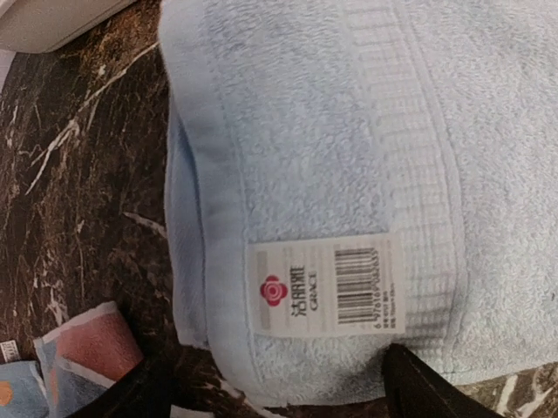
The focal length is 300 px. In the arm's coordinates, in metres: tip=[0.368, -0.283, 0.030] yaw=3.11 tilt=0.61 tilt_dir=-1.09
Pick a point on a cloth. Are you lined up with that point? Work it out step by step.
Cloth: at (340, 117)
Going straight down, the gripper lands at: (283, 362)
Gap right in the image ≈ 0.022 m
Gap up in the image ≈ 0.086 m
Image right, in the arm's axes = (cos(yaw), sin(yaw)) = (cos(3.11), sin(3.11)) = (-1.000, 0.032)
Image up, in the arm's axes = (-sin(yaw), cos(yaw)) = (-0.032, -1.000)
Move = gap right · image right + gap up · image up = 0.022 · (-1.000, 0.032) + 0.086 · (-0.032, -1.000) = (-0.025, -0.085) m
New position = tip + move = (0.368, -0.283) + (-0.025, -0.085) = (0.343, -0.368) m
Distance to move = √((-0.025)² + (-0.085)²) = 0.089 m
Lined up (within 0.02 m)? 0.089 ≥ 0.02, so no
